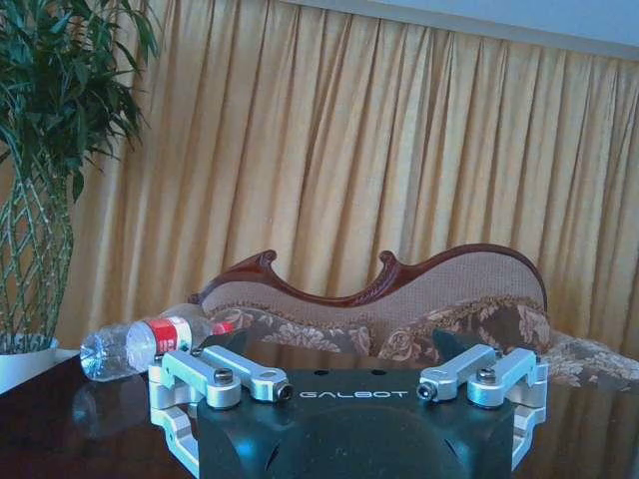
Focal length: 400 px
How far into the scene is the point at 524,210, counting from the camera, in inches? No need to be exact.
About 96 inches.
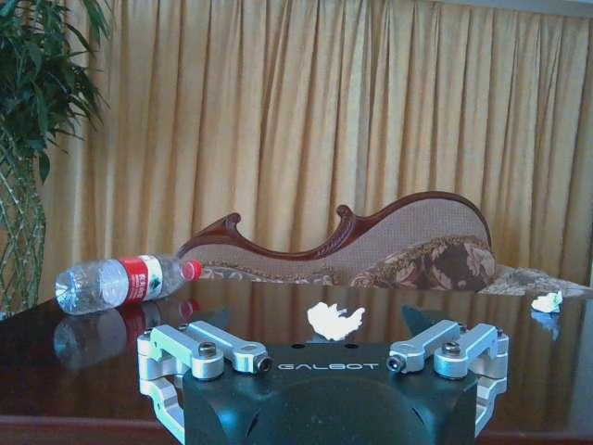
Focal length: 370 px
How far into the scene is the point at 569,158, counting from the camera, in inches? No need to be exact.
About 100 inches.
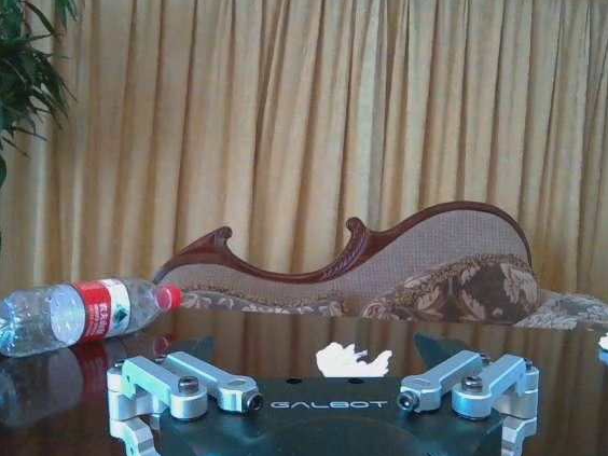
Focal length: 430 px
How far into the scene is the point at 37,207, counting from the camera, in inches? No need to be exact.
About 86 inches.
